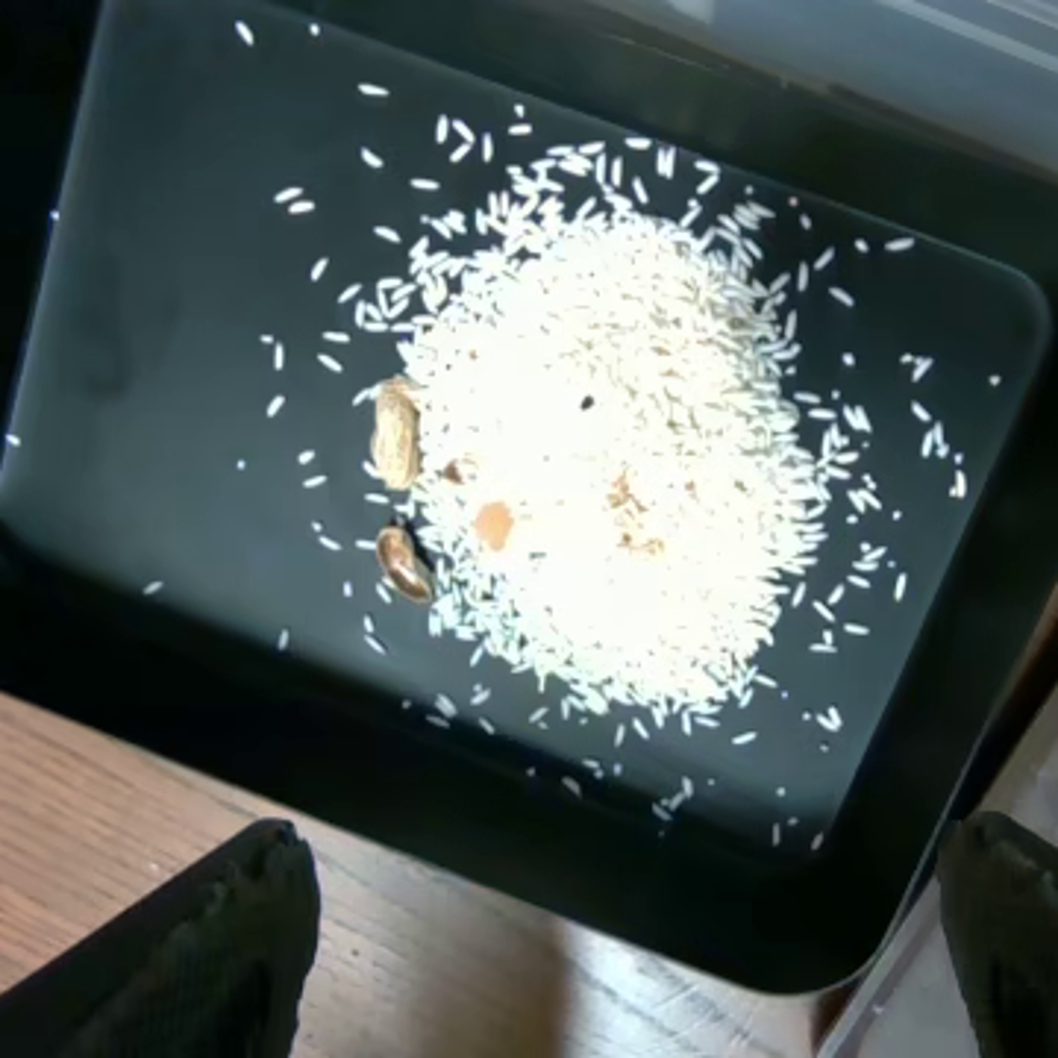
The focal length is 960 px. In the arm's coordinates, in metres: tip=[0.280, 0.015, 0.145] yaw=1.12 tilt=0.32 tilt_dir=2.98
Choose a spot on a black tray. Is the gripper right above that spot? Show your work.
Black tray: pixel (1, 542)
Where the gripper would land: (669, 572)
Error right in the image ≈ -0.189 m
Error up in the image ≈ 0.002 m
Image right, in the arm's axes = (cos(yaw), sin(yaw)) = (cos(1.12), sin(1.12)) = (0.436, 0.900)
Image up, in the arm's axes = (-sin(yaw), cos(yaw)) = (-0.900, 0.436)
Move = error right × image right + error up × image up = -0.189 × (0.436, 0.900) + 0.002 × (-0.900, 0.436) = (-0.084, -0.169) m
New position = tip + move = (0.280, 0.015) + (-0.084, -0.169) = (0.196, -0.154) m
Distance to move = √((-0.084)² + (-0.169)²) = 0.189 m
Lined up (within 0.02 m)? 0.189 ≥ 0.02, so no
